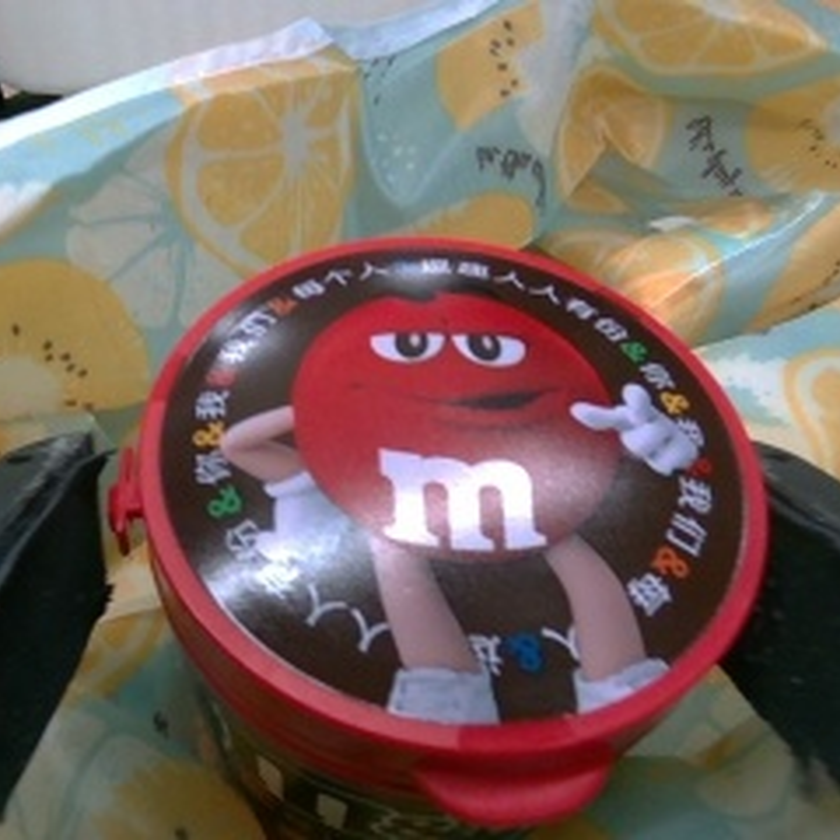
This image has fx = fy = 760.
**Question:** I'd like to know the width of the red lid.
**Answer:** approximately 5.9 centimetres

**Question:** How far is the red lid from where the picture was taken?
**Answer:** approximately 7.1 centimetres

